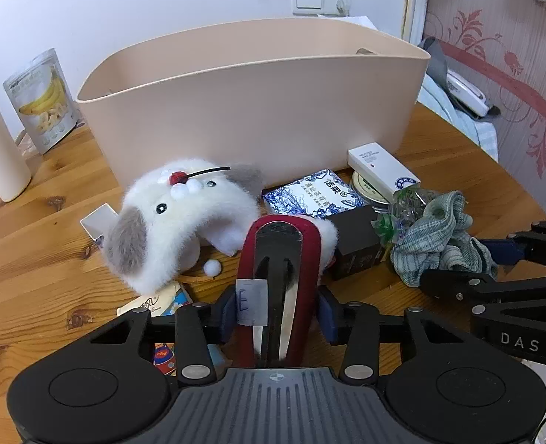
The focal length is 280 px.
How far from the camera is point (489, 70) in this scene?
0.468 m

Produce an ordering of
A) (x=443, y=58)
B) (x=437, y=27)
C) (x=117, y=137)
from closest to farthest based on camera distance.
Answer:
(x=117, y=137) < (x=443, y=58) < (x=437, y=27)

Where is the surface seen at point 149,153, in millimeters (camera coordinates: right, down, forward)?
(-80, -45, 163)

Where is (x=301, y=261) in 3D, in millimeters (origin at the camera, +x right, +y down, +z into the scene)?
(13, 18, 126)

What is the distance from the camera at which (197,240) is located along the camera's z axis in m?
0.153

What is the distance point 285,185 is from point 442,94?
450mm

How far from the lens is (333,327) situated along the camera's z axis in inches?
3.84

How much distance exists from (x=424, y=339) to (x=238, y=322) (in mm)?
86

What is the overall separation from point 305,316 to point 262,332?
2.2cm

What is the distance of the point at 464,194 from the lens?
235 mm

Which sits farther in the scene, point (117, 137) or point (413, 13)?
point (413, 13)

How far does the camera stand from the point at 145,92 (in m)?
0.129

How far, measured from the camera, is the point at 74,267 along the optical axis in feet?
0.624

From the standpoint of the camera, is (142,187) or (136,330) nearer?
(136,330)

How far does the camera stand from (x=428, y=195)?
0.585 ft

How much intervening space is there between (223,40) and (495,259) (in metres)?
0.359

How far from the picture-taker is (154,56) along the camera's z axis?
26.4 centimetres

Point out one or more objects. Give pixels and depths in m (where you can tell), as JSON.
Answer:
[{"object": "banana snack pouch", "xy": [43, 98]}, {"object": "wooden table", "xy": [49, 242], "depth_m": 0.208}]
